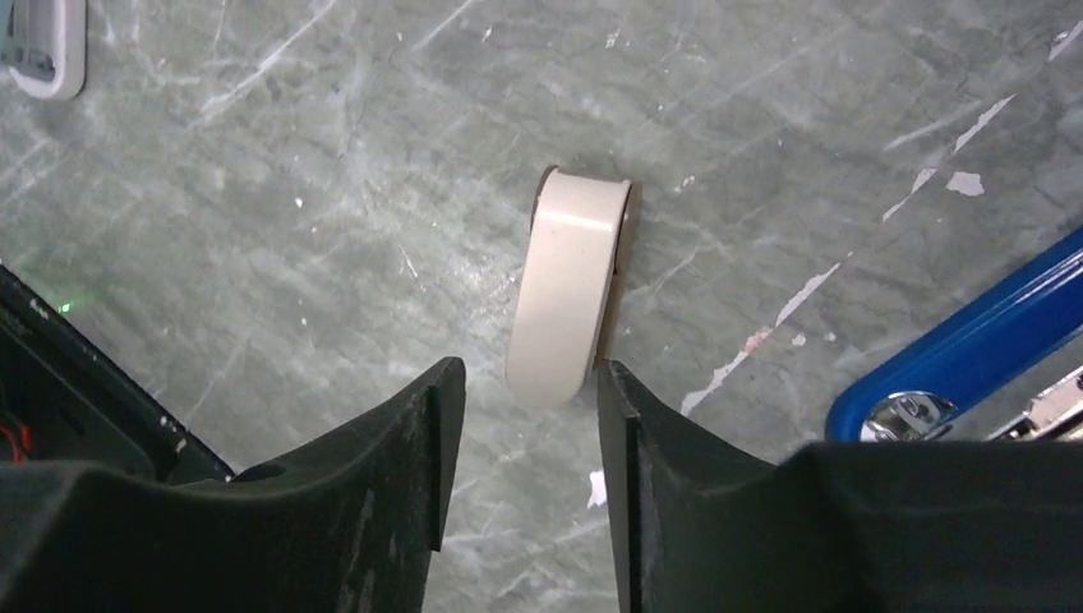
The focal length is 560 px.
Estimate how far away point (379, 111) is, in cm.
18.3
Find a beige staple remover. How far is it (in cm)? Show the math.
Location: (584, 207)
Edge pixels: (550, 407), (591, 179)
Size in pixels = sqrt((591 - 550)^2 + (407 - 179)^2) = 232 px
Actual size ≈ 6.2 cm
Depth = focal length * actual size / size in pixels = 560 * 6.2 / 232 = 15.0 cm
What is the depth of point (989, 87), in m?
0.14
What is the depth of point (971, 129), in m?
0.14
